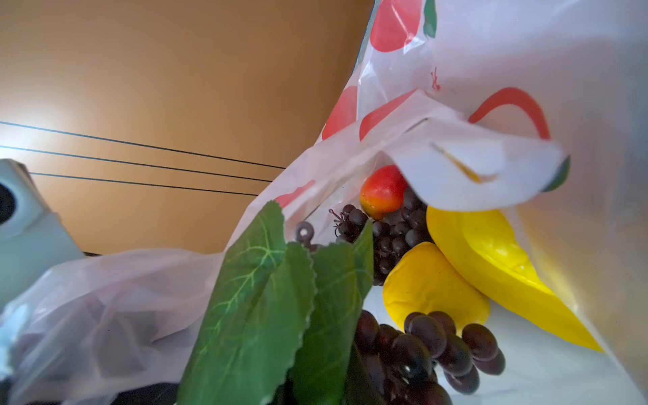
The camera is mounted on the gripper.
In this image, the depth of the surface at <68, 230> is roughly 42.2 centimeters.
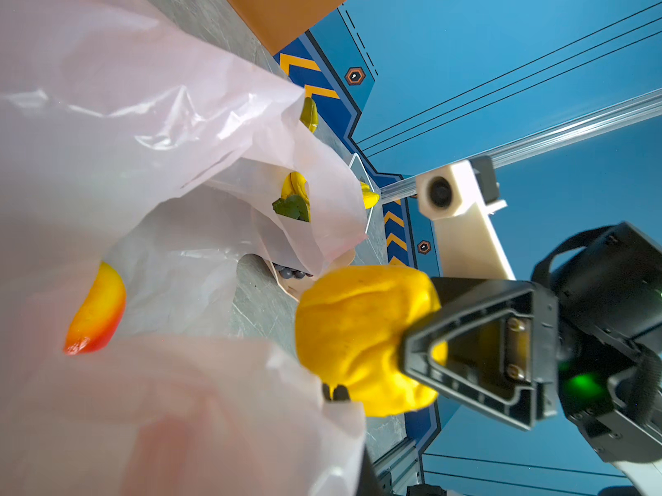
In this image, the depth of the surface at <595, 198> is roughly 70.1 centimeters.
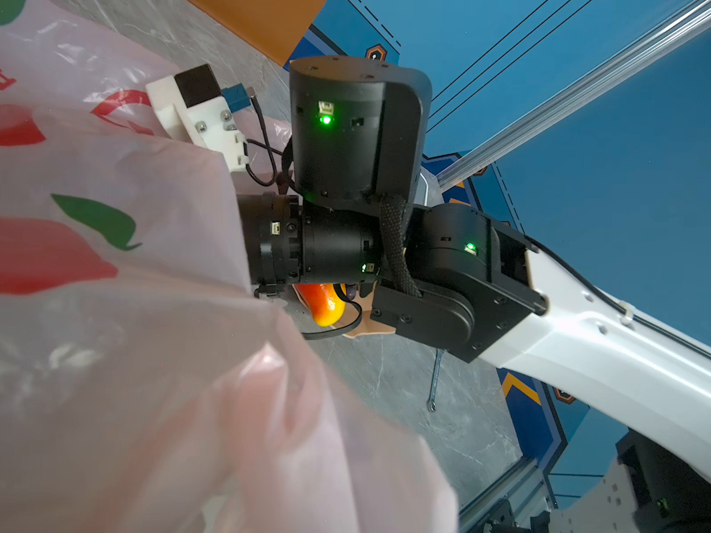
In this image, the depth of the mango at <321, 304> is roughly 29.3 centimeters.
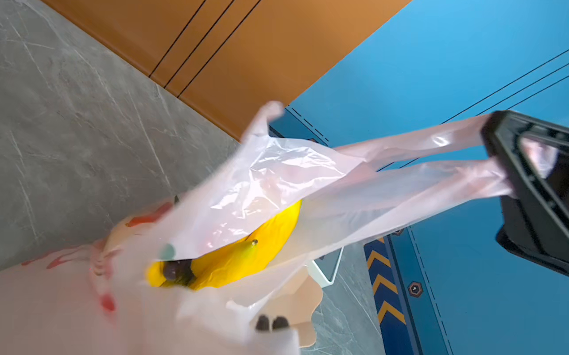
In this image, the depth of the surface at <66, 20> is roughly 52.6 centimeters.
